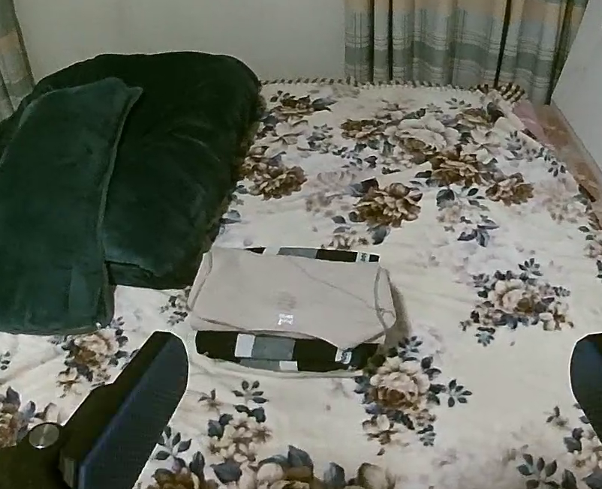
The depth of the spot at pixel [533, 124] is 1.377 m.
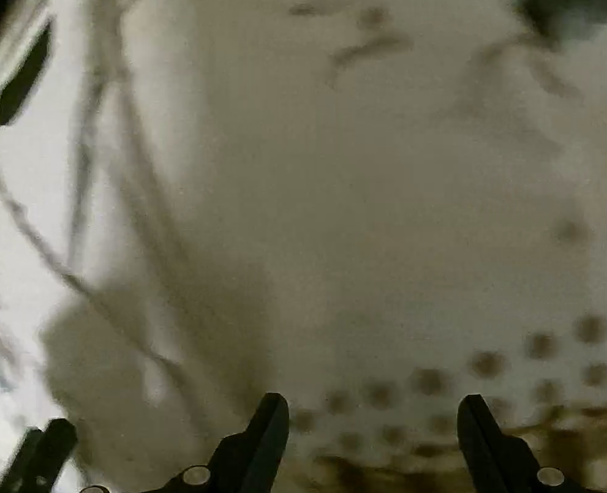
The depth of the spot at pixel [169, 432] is 0.203 m.
